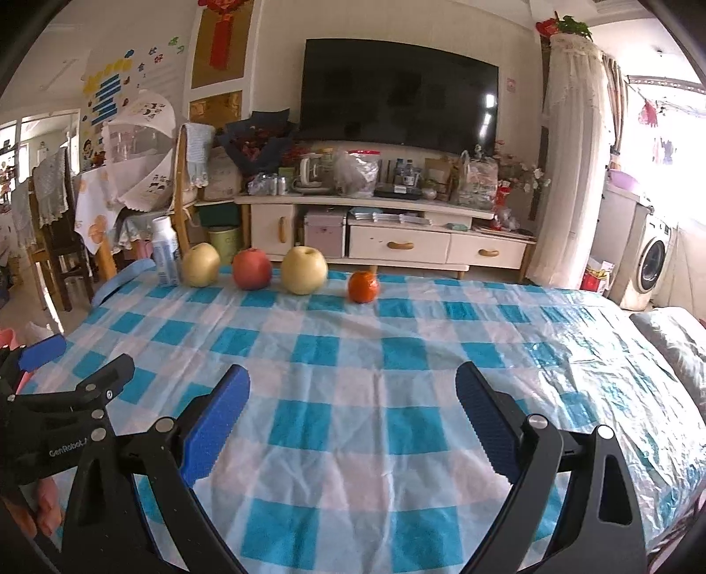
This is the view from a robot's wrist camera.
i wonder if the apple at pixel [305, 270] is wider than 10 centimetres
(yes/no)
no
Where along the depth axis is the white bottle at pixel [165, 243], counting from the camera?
around 41.1 centimetres
